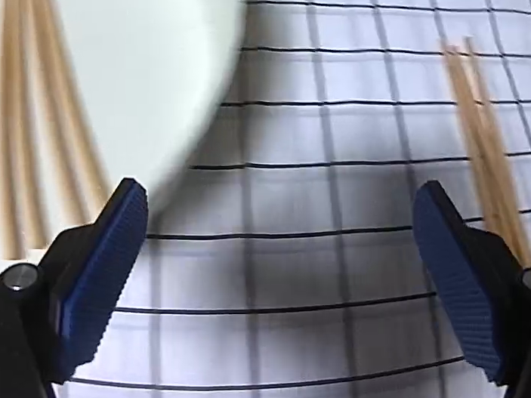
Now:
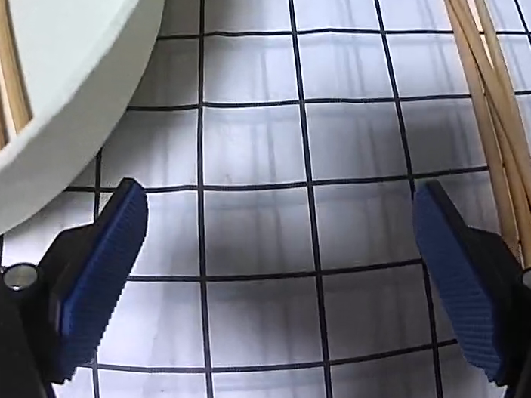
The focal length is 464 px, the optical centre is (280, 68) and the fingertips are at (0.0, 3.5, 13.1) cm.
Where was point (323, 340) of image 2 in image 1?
[350, 360]
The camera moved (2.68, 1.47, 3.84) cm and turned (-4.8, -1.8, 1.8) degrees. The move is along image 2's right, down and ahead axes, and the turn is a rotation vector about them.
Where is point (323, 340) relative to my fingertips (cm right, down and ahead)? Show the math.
Match in image 1: (350, 360)
Lens distortion: too large to triangulate
Estimated depth ≈ 16.3 cm
Right of the camera ≈ 1.7 cm
Down from the camera ≈ 10.9 cm
Offset = (right, down, depth) - fingertips = (1.7, 10.9, 16.3) - (0.0, 3.5, 13.1) = (1.7, 7.4, 3.2) cm
Between the fingers? no
